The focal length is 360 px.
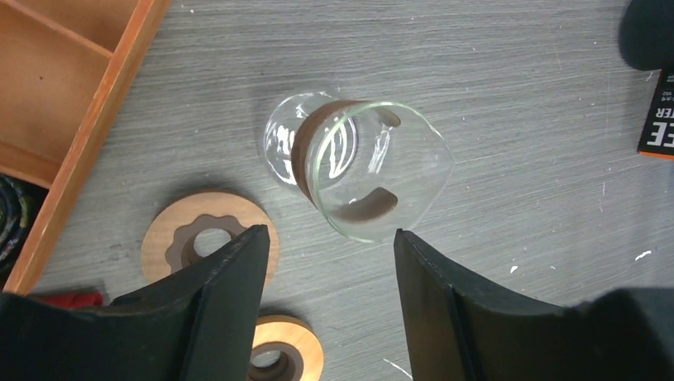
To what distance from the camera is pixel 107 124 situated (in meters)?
0.236

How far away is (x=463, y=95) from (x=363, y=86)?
4.05 inches

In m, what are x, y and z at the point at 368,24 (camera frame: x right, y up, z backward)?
(0.026, 0.135, -0.290)

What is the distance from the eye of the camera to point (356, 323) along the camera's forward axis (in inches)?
14.22

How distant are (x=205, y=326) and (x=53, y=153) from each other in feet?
0.774

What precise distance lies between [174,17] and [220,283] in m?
0.228

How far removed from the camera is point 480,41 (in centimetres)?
32.8

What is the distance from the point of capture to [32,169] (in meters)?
0.208

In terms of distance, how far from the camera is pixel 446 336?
7.4 centimetres

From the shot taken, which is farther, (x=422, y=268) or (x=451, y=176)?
(x=451, y=176)

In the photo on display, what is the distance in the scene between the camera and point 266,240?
137 mm

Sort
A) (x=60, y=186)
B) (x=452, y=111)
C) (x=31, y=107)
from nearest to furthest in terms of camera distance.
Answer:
(x=60, y=186) < (x=31, y=107) < (x=452, y=111)

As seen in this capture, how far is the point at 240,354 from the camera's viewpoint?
0.333 feet

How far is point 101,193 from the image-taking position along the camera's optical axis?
0.838ft

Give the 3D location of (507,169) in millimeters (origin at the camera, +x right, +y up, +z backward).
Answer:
(180, 23, -378)

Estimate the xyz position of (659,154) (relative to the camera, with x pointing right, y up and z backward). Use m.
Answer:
(0.379, 0.042, -0.418)

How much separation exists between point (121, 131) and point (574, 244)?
50.2cm

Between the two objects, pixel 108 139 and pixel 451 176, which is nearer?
pixel 108 139

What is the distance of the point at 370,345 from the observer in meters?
0.375

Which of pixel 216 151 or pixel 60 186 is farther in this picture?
pixel 216 151

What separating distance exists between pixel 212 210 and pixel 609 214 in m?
0.480

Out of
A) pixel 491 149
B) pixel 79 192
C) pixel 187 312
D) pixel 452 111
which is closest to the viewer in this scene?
pixel 187 312

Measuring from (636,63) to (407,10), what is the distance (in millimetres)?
286
